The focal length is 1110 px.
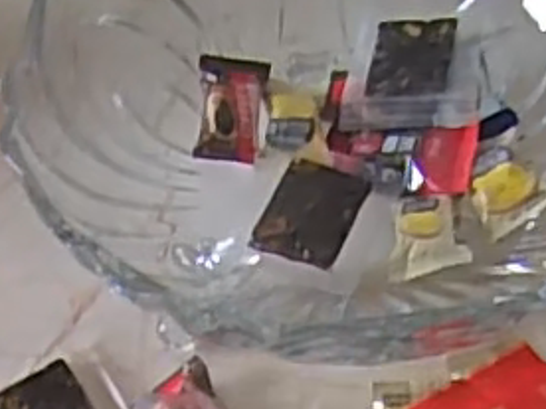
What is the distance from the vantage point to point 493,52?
447 millimetres

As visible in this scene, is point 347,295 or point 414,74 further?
point 414,74

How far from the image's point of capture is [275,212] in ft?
1.35

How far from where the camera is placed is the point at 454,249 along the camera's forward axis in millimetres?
393

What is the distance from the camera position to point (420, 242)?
0.40 metres

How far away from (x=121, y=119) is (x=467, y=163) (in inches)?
5.38

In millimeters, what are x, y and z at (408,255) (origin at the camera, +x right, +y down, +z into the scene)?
(49, 18, 399)

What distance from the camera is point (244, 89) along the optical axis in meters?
0.45

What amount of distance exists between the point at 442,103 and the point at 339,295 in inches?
3.57

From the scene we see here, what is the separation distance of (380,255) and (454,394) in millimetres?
55

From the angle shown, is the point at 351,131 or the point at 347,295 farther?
the point at 351,131

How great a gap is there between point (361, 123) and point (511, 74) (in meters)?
0.06

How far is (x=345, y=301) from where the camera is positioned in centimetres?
39.4

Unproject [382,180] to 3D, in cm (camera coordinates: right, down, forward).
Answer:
(4.2, -0.9, 42.4)

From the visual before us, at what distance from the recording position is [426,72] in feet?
1.44

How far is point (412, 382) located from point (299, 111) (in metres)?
0.12

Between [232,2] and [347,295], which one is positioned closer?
[347,295]

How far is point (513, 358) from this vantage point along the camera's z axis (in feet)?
1.29

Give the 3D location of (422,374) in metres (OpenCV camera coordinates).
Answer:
(0.054, 0.061, 0.404)

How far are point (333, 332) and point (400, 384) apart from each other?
36 mm

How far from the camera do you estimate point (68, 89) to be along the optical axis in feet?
1.38
